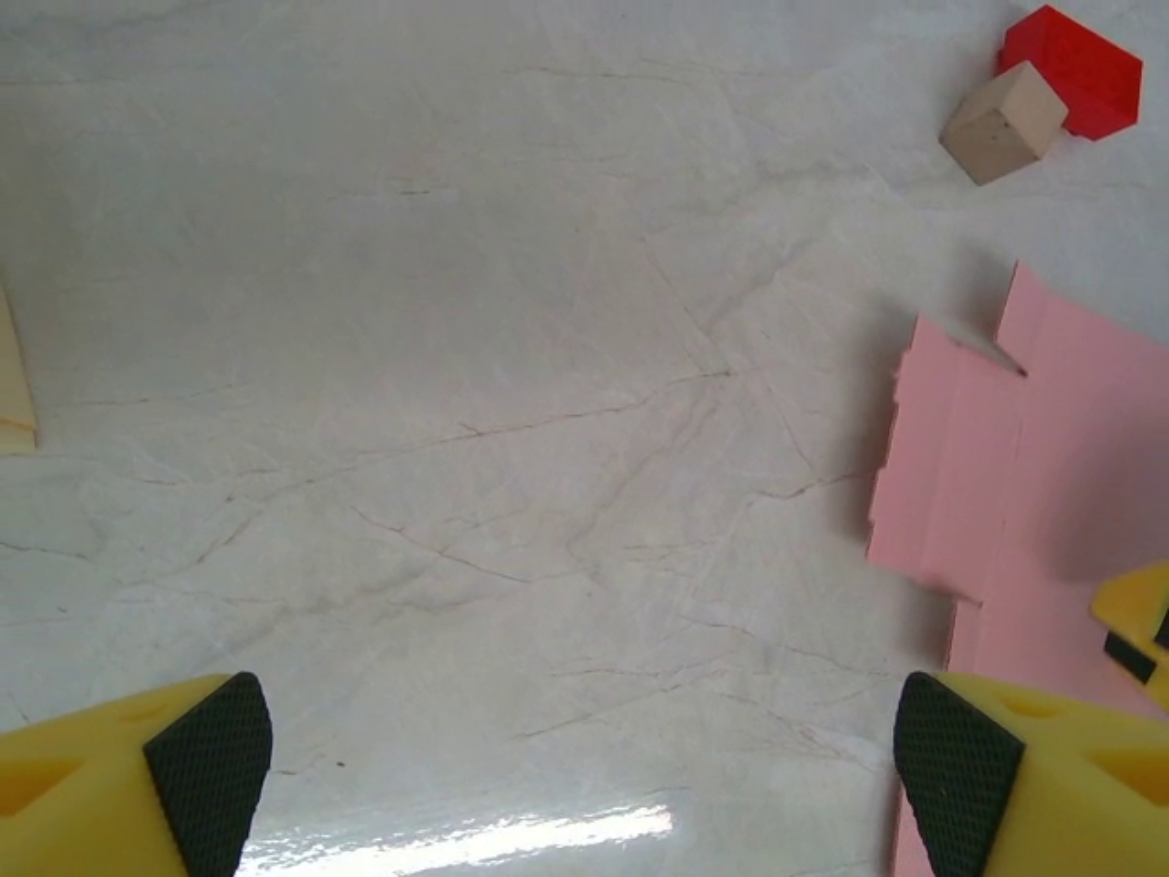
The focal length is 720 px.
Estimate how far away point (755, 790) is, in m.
0.26
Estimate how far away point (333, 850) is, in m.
0.21
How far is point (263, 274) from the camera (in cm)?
21.3
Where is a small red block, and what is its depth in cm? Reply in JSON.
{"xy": [1089, 72], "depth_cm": 31.2}
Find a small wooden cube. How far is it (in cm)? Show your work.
Pixel: (1005, 126)
Edges: (976, 91), (1034, 160)
Size in pixels = √((1034 − 976)² + (160 − 91)²) = 90 px
Real size ≈ 3.8 cm
Distance = focal length × real size ÷ size in pixels = 720 × 3.8 ÷ 90 = 30.4 cm
